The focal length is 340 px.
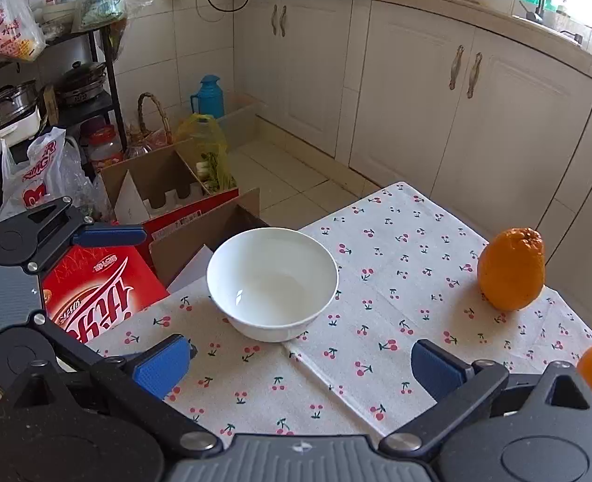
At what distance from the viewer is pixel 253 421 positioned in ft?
0.818

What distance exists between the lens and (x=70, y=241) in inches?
8.08

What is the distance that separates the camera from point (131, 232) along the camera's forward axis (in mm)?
238

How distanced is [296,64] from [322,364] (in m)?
1.356

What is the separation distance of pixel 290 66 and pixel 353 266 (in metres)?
1.271

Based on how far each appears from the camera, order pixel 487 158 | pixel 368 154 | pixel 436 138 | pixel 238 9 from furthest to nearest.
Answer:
pixel 238 9 > pixel 368 154 > pixel 436 138 > pixel 487 158

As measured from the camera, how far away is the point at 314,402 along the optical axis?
0.865 feet

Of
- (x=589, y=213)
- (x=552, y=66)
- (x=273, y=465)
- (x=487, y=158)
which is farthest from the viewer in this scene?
(x=487, y=158)

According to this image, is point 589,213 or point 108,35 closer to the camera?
point 589,213

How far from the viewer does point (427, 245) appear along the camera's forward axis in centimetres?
40.4

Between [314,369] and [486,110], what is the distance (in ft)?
2.941

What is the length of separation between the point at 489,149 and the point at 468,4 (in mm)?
424

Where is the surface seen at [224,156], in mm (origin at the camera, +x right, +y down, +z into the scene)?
(-260, -311, 1233)

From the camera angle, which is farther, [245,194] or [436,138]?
[436,138]

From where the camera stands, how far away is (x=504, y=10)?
0.954 m

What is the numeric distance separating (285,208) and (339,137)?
0.360 m

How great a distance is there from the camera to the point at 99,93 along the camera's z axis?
1176 millimetres

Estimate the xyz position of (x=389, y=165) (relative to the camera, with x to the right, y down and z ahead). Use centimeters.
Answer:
(33.9, -27.6, 121.7)

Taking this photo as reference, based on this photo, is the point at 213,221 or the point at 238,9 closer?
the point at 213,221

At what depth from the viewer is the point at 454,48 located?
810 millimetres

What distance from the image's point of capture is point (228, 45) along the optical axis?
1576 mm

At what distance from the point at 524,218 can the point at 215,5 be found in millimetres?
1591

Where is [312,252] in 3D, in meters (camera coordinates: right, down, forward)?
(0.015, 0.010, 0.321)
